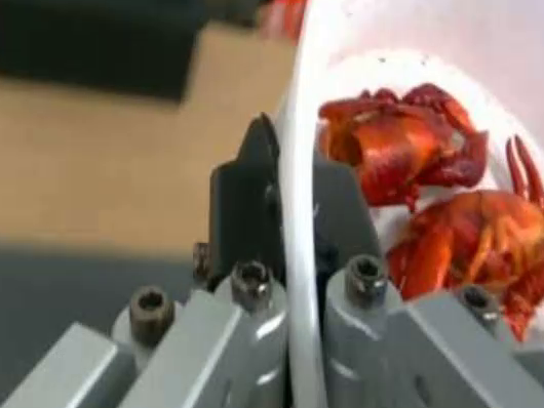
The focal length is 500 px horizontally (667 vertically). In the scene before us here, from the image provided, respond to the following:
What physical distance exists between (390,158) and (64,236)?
0.30 meters

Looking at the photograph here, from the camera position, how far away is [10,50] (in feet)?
1.45

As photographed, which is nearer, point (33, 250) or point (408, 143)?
point (408, 143)

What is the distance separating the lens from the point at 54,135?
0.44 metres

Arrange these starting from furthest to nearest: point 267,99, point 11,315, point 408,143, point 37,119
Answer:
1. point 267,99
2. point 37,119
3. point 11,315
4. point 408,143

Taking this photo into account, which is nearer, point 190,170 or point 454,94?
point 454,94

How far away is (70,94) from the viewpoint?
1.544 ft

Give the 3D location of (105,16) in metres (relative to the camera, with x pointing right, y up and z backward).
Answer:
(-0.156, 0.131, -0.451)

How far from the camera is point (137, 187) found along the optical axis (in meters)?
0.45

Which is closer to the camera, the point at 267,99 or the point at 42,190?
the point at 42,190

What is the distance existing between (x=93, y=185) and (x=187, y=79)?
0.13m

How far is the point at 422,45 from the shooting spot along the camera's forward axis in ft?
0.74

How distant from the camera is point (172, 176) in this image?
18.25 inches

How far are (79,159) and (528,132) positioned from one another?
1.155ft

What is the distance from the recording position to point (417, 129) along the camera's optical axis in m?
0.20

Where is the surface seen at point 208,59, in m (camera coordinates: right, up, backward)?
(-0.072, 0.122, -0.558)

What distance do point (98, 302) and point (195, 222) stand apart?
0.341ft

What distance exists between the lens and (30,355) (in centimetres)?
34.9

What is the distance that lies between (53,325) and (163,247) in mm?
101

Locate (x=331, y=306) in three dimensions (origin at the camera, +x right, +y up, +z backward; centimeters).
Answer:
(1.1, -1.5, -10.1)

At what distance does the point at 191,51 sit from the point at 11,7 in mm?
169

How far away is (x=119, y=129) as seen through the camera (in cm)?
46.9

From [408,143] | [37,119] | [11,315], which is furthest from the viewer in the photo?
[37,119]
